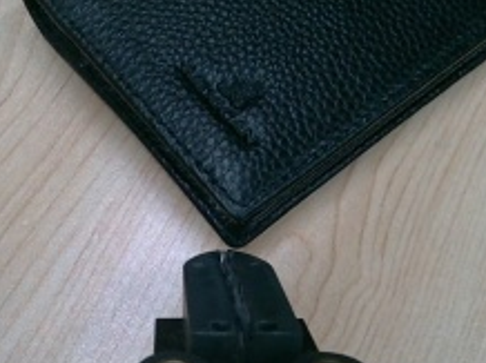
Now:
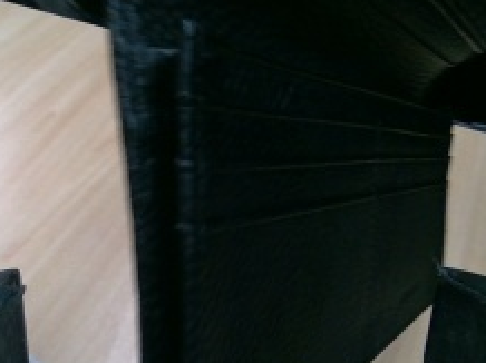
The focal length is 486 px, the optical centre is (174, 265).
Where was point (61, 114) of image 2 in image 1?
out of view
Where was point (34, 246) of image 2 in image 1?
out of view
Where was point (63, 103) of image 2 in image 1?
out of view
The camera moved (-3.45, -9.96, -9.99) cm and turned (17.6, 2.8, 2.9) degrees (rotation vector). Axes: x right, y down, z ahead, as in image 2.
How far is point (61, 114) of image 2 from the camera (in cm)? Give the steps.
Match in image 1: out of view, so can't triangulate
Depth by eye ~ 39.7 cm
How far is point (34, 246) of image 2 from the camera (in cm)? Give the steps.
Match in image 1: out of view, so can't triangulate
Depth by eye ~ 31.7 cm
